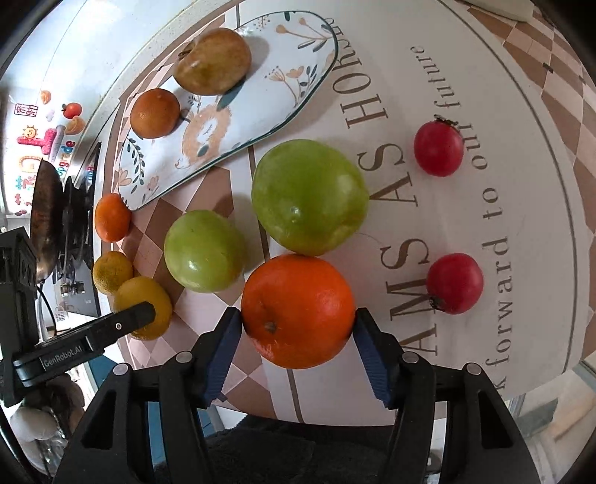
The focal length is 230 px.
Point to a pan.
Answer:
(48,212)

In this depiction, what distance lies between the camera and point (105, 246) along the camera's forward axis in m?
0.29

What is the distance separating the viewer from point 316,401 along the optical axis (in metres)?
0.14

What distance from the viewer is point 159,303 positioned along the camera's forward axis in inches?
6.90

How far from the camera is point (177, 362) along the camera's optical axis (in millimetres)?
67

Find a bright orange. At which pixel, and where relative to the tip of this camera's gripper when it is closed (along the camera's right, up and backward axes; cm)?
(298, 297), offset (0.0, 1.8, 3.6)

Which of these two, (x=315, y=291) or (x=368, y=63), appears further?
(x=368, y=63)

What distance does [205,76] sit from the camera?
0.421 feet

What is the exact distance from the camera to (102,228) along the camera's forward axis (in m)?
0.21

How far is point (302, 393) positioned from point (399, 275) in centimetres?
11.0

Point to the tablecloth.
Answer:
(503, 93)

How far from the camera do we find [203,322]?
18.7 cm

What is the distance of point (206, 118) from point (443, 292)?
0.23 metres

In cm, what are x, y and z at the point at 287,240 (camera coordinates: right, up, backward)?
(-0.4, 0.5, -10.2)

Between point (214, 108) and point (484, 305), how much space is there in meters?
0.26

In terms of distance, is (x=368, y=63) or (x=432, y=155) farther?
(x=368, y=63)

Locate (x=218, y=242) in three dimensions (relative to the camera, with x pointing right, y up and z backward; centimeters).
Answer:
(-4.5, 0.6, -12.7)

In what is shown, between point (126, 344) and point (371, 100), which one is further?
point (126, 344)

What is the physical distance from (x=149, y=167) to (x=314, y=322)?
0.815ft

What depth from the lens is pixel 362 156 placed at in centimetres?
13.0
